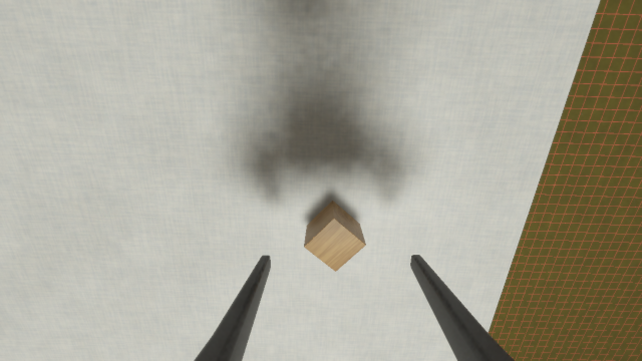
What forward advance puts the fingertips level with the spot at x=465, y=299?
1. 0.064 meters
2. 0.607 meters
3. 0.286 meters
4. 0.135 meters
-> 1.
in gripper frame, up/down to the block near x=334, y=237?
-> Up 0.002 meters.
Tell me the sideways distance I'd have to cover to line up with the block near x=334, y=237.
-> Left 0.003 meters.
how far do I still have to push forward to be even with the block near x=334, y=237
-> 0.027 meters.
How far must you still advance to be level with the spot at x=385, y=28?
1. 0.062 meters
2. 0.042 meters
3. 0.091 meters
-> 1.
